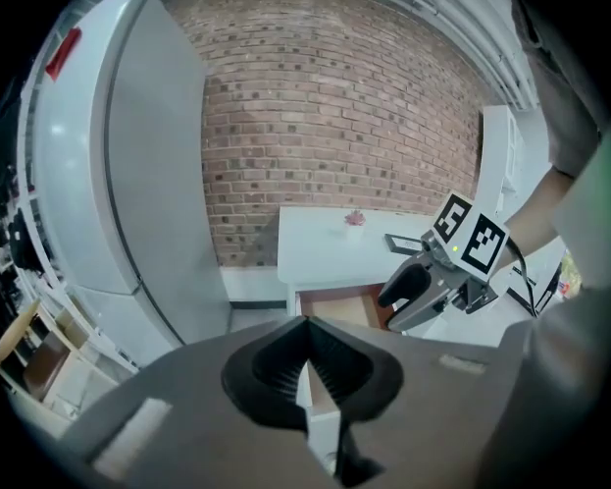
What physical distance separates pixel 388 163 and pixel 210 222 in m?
1.098

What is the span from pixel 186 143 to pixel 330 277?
69.6 cm

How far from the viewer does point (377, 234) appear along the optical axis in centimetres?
48.5

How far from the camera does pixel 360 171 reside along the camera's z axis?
0.748 meters

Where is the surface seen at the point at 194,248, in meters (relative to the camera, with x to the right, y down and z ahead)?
(-0.478, 0.021, 0.548)

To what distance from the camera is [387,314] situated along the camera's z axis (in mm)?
422

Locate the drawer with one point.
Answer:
(342, 308)

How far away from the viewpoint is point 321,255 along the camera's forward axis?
1.095ft

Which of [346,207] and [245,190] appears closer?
[245,190]

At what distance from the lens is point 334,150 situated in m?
0.683

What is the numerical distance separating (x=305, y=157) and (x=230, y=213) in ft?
1.630

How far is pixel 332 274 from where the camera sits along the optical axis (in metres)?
0.274

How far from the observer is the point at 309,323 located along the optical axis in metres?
0.101

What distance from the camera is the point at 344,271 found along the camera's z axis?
28.3cm

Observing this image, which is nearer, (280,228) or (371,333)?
(371,333)

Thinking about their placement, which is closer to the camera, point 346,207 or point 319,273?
point 319,273

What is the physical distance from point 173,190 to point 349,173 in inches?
32.02

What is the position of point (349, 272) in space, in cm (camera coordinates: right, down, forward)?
(8.7, 5.5, 28.2)
